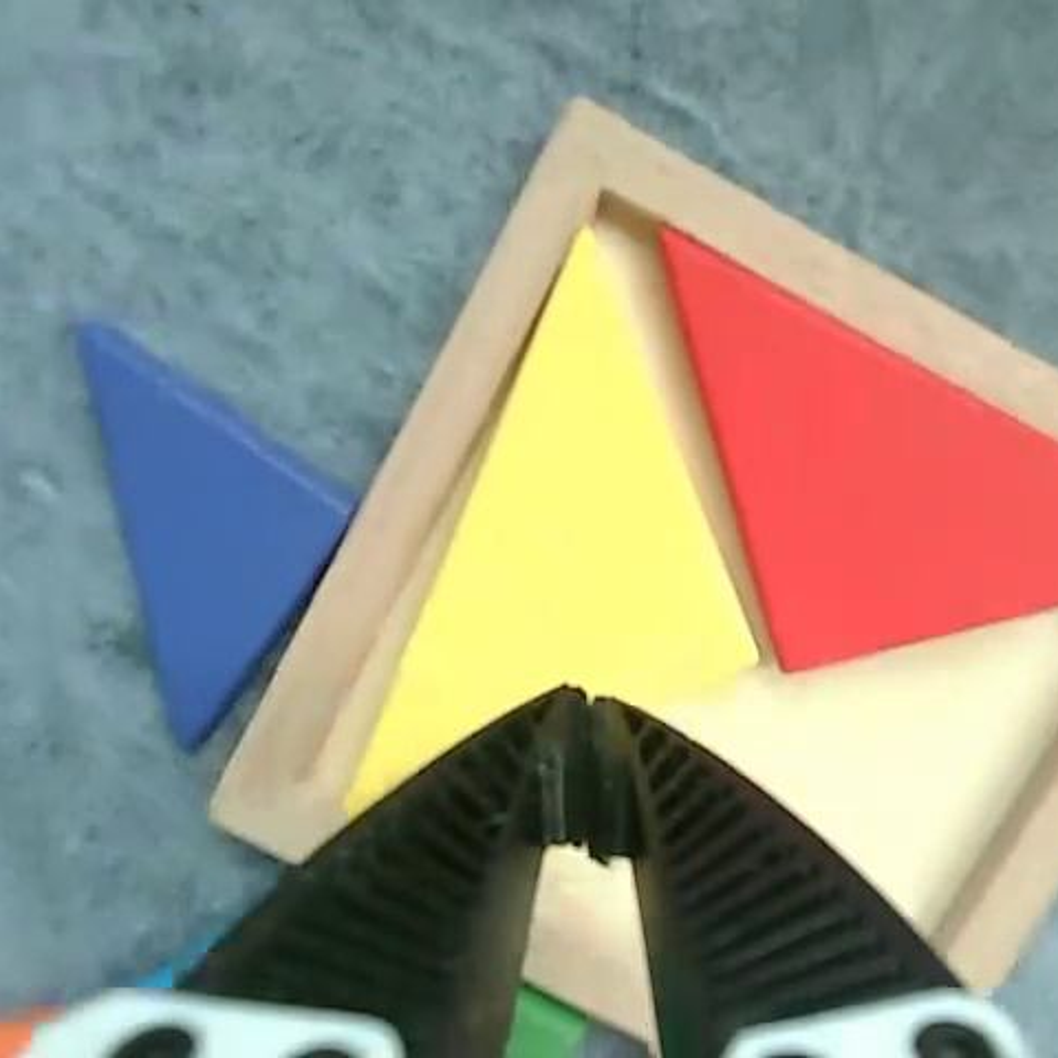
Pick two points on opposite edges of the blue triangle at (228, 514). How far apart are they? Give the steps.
Real size ≈ 3.3 cm
Edges: (124, 539), (346, 486)
Size in the image = √((346 - 124)² + (539 - 486)²) = 228 px
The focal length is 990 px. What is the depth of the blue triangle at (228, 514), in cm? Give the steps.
Depth = focal length · real size / size in the image = 990 · 3.3 / 228 = 14.3 cm
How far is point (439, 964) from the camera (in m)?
0.08
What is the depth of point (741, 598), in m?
0.15
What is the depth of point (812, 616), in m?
0.14
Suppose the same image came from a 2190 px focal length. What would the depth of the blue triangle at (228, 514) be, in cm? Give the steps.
Depth = focal length · real size / size in the image = 2190 · 3.3 / 228 = 31.7 cm
